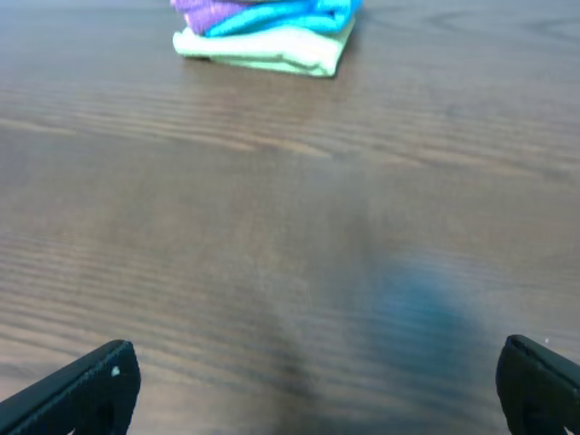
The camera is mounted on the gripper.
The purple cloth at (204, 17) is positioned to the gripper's left.
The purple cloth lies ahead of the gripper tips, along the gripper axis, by 342 millimeters.
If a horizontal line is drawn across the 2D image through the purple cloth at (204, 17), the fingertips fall below it.
